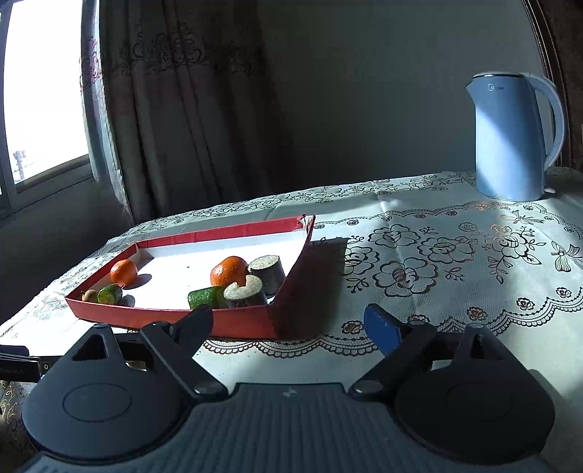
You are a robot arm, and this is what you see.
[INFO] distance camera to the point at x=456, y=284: 215 millimeters
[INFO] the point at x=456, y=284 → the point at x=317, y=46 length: 1317 millimeters
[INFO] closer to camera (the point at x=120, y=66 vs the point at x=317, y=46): The point at x=120, y=66
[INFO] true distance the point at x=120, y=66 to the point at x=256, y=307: 927 millimeters
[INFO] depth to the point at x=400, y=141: 1117 millimeters
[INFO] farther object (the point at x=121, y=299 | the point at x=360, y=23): The point at x=360, y=23
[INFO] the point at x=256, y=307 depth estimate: 198 millimeters
